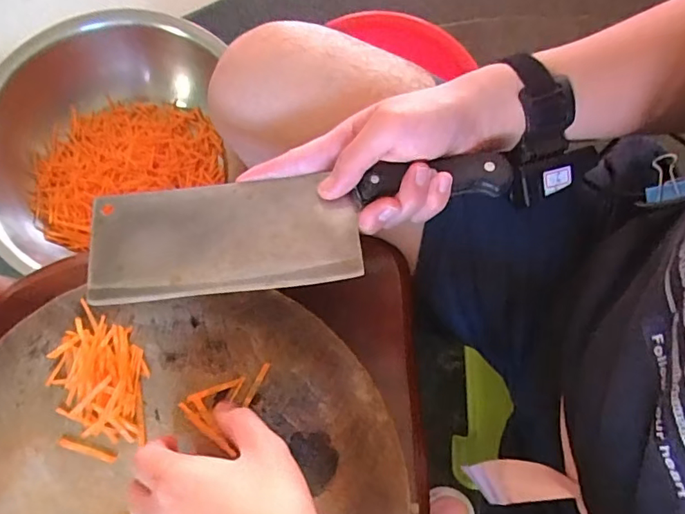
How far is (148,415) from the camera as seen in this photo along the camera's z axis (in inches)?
13.97

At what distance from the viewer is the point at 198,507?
25.4 centimetres

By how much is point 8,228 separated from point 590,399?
1.986ft

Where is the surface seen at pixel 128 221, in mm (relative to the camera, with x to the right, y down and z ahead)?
(-149, -25, 335)

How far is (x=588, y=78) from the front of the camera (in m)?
0.36

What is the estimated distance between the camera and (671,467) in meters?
0.26

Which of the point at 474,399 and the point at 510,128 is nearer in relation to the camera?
the point at 510,128

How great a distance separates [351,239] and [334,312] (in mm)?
116

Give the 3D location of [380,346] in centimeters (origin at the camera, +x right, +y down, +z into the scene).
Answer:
(3.2, 7.8, 43.0)

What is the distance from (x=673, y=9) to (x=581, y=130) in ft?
0.33

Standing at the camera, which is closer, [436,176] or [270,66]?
[436,176]

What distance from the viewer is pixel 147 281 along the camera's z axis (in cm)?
31.9

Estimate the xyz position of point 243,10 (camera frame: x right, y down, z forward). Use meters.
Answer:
(-0.199, -0.490, 0.972)

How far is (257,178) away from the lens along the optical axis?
0.35m

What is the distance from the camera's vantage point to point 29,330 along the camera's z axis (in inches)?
14.05

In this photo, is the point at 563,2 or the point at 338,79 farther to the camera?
the point at 563,2

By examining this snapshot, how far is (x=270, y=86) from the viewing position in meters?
0.38

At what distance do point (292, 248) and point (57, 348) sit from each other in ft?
0.62

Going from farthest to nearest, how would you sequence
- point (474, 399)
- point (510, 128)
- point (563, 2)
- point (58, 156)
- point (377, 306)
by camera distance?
point (563, 2)
point (474, 399)
point (58, 156)
point (377, 306)
point (510, 128)

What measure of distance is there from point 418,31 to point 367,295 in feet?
2.04

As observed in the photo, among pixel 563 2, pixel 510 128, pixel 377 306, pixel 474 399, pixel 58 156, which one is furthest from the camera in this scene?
pixel 563 2

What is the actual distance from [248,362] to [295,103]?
19.9 cm

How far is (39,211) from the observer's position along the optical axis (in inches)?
24.37
